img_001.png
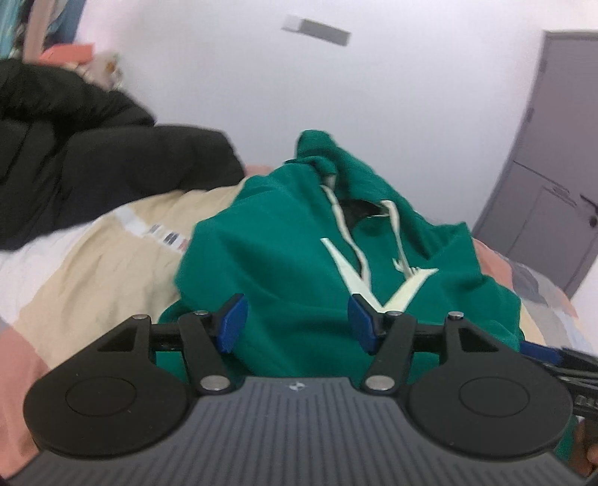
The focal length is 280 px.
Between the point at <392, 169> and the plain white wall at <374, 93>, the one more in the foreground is the plain white wall at <374, 93>.
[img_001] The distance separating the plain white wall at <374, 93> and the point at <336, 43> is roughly 0.3 meters.
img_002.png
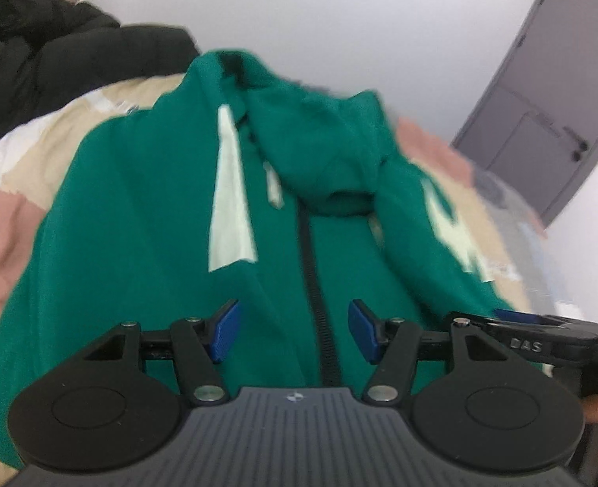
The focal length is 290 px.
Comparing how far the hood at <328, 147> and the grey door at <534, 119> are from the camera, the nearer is the hood.
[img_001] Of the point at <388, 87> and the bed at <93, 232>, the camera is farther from the point at <388, 87>.
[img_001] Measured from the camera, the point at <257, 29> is 1.2 meters away.
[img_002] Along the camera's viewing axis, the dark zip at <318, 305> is 0.2 meters out.
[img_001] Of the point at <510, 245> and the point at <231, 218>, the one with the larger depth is the point at <510, 245>.
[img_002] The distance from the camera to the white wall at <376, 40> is 1.2 meters.
